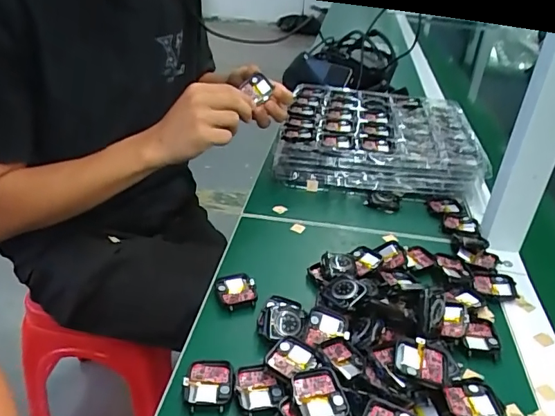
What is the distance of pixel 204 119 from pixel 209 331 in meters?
0.29

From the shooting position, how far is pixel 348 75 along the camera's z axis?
977 millimetres

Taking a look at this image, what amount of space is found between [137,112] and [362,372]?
0.61m

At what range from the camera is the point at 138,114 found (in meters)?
0.81

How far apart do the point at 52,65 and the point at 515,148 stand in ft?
1.79

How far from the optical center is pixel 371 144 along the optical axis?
65.7 cm

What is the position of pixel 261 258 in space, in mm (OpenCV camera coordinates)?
(-21, 64, 604)

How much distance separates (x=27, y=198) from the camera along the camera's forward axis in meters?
0.59

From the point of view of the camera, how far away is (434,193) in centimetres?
66.1

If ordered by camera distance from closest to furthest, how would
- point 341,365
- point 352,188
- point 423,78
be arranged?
point 341,365, point 352,188, point 423,78

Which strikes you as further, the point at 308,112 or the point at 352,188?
the point at 308,112

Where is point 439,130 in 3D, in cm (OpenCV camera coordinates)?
(24.5, -11.7, 71.4)

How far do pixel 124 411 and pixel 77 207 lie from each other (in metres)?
0.85

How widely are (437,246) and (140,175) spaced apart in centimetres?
38.0

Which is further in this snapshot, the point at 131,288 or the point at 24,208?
the point at 131,288

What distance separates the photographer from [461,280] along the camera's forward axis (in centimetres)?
49.7

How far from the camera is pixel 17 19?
0.53 metres

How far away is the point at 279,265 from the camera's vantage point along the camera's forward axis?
23.74 inches

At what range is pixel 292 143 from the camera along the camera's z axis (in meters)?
0.65

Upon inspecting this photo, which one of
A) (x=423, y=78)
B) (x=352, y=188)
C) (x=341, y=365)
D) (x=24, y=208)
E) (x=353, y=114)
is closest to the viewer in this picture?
(x=341, y=365)

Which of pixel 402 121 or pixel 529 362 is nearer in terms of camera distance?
pixel 529 362

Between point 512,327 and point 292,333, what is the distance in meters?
0.21

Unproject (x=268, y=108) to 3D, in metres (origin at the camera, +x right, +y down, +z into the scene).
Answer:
(-0.012, -0.142, 0.674)
